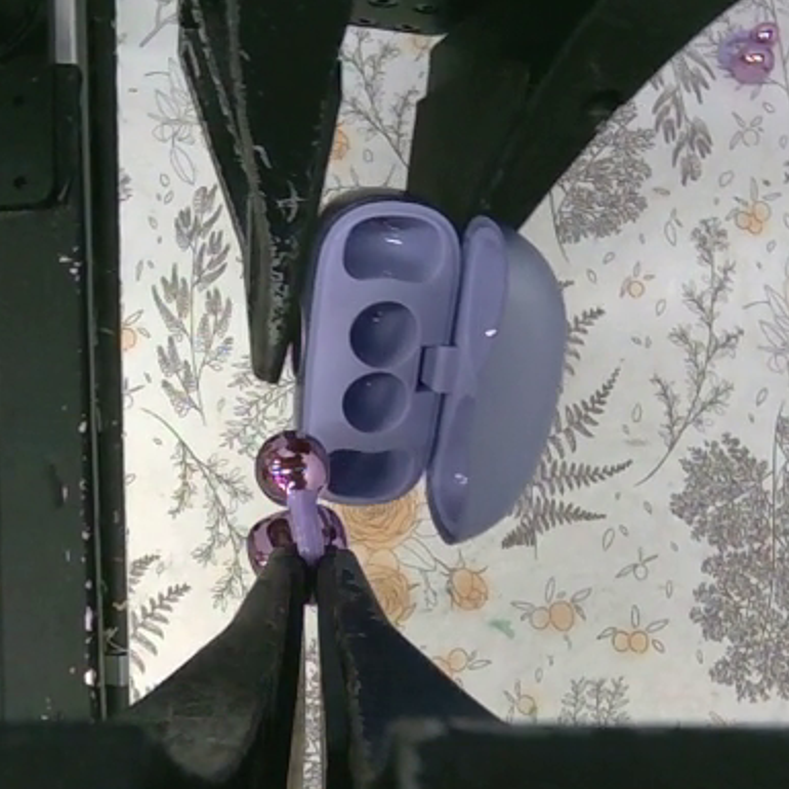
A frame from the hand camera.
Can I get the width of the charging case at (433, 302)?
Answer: 0.049 metres
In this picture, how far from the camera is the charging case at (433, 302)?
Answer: 0.168 metres
